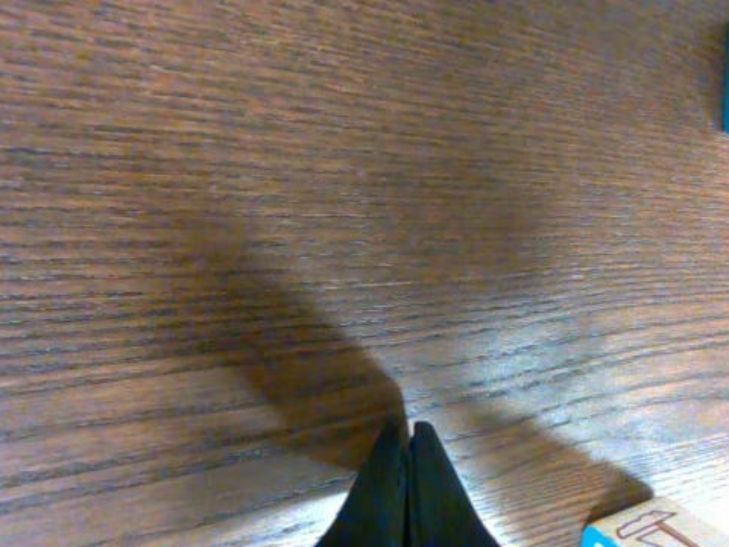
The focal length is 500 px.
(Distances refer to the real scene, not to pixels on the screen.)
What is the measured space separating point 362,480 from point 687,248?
108 millimetres

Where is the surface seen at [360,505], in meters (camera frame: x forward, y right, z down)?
(0.065, 0.000, 0.031)

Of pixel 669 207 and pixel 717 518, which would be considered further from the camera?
pixel 717 518

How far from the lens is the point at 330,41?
8.1 cm

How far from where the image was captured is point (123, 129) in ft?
0.24

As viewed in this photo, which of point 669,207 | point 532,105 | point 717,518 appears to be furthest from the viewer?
point 717,518

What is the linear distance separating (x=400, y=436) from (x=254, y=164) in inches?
2.11

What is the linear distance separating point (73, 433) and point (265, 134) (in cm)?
5.3

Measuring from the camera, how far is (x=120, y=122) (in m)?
0.07

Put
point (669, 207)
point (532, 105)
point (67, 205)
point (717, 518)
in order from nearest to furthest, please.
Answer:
point (67, 205) → point (532, 105) → point (669, 207) → point (717, 518)

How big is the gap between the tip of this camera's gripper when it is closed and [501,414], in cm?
2.7

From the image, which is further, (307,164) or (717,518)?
(717,518)

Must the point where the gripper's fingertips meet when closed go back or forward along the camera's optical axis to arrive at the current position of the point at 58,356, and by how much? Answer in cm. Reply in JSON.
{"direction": "back", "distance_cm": 2.0}

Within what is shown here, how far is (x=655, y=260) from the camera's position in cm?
12.0

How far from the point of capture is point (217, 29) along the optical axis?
0.07m

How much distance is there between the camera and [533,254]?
105 mm

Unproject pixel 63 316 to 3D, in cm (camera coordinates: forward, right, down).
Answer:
(7.4, -4.3, 0.6)

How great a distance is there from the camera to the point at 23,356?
0.239 ft

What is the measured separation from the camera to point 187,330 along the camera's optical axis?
0.263 feet

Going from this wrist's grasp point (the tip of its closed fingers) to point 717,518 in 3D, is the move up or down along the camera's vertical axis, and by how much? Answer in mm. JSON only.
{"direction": "down", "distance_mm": 49}

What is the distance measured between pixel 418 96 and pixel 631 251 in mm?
68

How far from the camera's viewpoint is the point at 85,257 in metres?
0.07

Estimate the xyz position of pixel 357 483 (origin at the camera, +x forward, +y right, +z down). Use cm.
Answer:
(7.1, -0.1, 3.0)

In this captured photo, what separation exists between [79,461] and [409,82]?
0.08m

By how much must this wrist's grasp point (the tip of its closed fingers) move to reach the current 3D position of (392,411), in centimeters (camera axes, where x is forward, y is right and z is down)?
(0.2, -0.3, -0.7)

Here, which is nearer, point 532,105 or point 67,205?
point 67,205
